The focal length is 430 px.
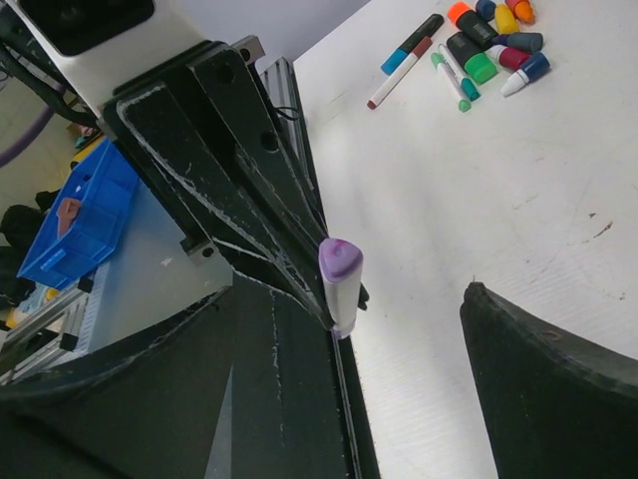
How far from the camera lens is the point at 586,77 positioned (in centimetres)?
38.5

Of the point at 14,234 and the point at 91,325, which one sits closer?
the point at 91,325

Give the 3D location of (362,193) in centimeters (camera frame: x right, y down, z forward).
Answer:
(5.2, -5.4, 50.0)

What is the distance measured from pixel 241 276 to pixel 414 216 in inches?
9.57

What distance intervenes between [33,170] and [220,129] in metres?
3.204

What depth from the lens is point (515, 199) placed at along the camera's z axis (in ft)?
1.209

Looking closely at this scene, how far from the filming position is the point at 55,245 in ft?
2.649

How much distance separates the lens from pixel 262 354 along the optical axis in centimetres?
46.8

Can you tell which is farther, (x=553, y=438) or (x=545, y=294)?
(x=545, y=294)

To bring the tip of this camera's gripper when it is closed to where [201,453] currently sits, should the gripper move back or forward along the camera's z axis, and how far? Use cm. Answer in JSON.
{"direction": "back", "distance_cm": 3.4}

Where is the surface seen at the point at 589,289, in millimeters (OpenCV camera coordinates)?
(196, 36, 294)

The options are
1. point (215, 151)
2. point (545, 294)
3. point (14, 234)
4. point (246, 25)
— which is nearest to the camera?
point (215, 151)

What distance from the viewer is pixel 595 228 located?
1.025 ft

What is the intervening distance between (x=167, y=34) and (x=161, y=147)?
49 mm

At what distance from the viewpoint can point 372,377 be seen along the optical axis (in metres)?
0.370

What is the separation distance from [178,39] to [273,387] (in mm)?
342

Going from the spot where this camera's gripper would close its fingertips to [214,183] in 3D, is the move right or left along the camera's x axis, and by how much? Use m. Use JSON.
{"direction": "left", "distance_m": 0.054}

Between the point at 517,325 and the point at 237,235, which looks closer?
the point at 517,325

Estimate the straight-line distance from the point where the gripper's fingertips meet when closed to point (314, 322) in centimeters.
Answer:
30.4

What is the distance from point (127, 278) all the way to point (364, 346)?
20.86 inches

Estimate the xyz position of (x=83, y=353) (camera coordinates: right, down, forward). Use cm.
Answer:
(-38.0, 18.5, 72.4)

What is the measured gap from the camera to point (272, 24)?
0.820 meters

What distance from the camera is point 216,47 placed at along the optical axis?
0.185 meters

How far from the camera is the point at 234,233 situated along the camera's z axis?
8.22 inches

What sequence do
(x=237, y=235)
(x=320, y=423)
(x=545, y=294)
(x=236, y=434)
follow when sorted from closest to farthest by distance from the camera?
(x=237, y=235) → (x=545, y=294) → (x=320, y=423) → (x=236, y=434)

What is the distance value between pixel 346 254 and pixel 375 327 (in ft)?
0.936

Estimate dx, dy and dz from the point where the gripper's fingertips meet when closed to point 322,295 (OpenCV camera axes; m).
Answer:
(-0.010, 0.005, 0.032)
